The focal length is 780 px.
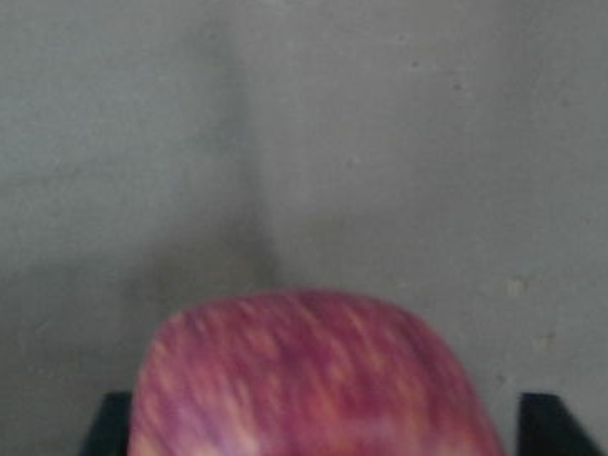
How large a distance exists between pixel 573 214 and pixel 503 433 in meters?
0.051

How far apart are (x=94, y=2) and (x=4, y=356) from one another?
3.06 inches

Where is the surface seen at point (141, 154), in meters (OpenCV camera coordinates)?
(-0.033, -0.015, 0.157)

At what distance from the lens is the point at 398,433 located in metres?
0.110

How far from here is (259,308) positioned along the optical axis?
12.5cm

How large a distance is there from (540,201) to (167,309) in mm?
81

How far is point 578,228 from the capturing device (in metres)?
0.168

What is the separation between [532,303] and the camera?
0.171 m

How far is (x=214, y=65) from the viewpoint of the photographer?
153 mm

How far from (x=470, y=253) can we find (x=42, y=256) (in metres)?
0.090

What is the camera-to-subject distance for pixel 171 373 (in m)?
0.119

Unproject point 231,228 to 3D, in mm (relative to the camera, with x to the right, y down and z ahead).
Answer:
(-15, 0, 163)

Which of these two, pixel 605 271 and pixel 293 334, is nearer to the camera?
pixel 293 334

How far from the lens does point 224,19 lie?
0.496ft

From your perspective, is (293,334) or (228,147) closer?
(293,334)

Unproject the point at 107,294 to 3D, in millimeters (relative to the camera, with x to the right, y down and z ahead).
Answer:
(-42, 14, 165)

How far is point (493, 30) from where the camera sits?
6.12 inches

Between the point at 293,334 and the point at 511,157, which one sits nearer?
the point at 293,334

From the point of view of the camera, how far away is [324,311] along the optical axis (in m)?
0.124

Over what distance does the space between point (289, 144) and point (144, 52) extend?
3.4cm
